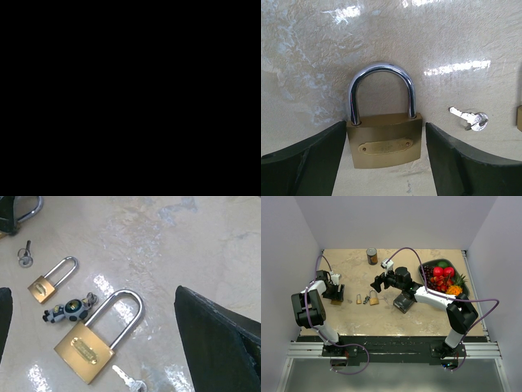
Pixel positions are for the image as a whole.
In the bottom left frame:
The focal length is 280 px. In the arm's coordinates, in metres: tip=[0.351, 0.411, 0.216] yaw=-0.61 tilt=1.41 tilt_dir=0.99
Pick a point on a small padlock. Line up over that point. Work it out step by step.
Small padlock: pixel (43, 287)
Where the gripper would land: (125, 361)
Offset right in the picture: about -0.100 m
Offset up in the picture: about 0.090 m
Picture right, in the arm's axes = (cos(yaw), sin(yaw)) = (cos(-0.61), sin(-0.61)) = (0.820, -0.573)
Picture up, in the arm's axes = (-sin(yaw), cos(yaw)) = (0.573, 0.820)
Move = offset right * picture right + offset up * picture up = -0.100 * (0.820, -0.573) + 0.090 * (0.573, 0.820) = (-0.030, 0.131) m
Target = tip + move = (0.351, 0.411) + (-0.030, 0.131) = (0.321, 0.542) m
Distance to move = sqrt((-0.030)^2 + 0.131^2) = 0.134 m
Lined up to begin with (within 0.02 m)? 0.134 >= 0.02, so no
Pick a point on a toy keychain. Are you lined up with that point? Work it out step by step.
Toy keychain: pixel (67, 311)
Where the gripper would land: (125, 361)
Offset right in the picture: about -0.062 m
Offset up in the picture: about 0.054 m
Picture right, in the arm's axes = (cos(yaw), sin(yaw)) = (cos(-0.61), sin(-0.61)) = (0.820, -0.573)
Picture up, in the arm's axes = (-sin(yaw), cos(yaw)) = (0.573, 0.820)
Move = offset right * picture right + offset up * picture up = -0.062 * (0.820, -0.573) + 0.054 * (0.573, 0.820) = (-0.020, 0.080) m
Target = tip + move = (0.351, 0.411) + (-0.020, 0.080) = (0.331, 0.491) m
Distance to move = sqrt((-0.020)^2 + 0.080^2) = 0.082 m
Lined up (within 0.02 m)? 0.082 >= 0.02, so no
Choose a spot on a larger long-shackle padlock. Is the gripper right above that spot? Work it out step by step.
Larger long-shackle padlock: pixel (85, 351)
Where the gripper would land: (125, 361)
Offset right in the picture: about -0.042 m
Offset up in the picture: about 0.008 m
Picture right, in the arm's axes = (cos(yaw), sin(yaw)) = (cos(-0.61), sin(-0.61)) = (0.820, -0.573)
Picture up, in the arm's axes = (-sin(yaw), cos(yaw)) = (0.573, 0.820)
Move = offset right * picture right + offset up * picture up = -0.042 * (0.820, -0.573) + 0.008 * (0.573, 0.820) = (-0.030, 0.031) m
Target = tip + move = (0.351, 0.411) + (-0.030, 0.031) = (0.321, 0.442) m
Distance to move = sqrt((-0.030)^2 + 0.031^2) = 0.043 m
Lined up (within 0.02 m)? 0.043 >= 0.02, so no
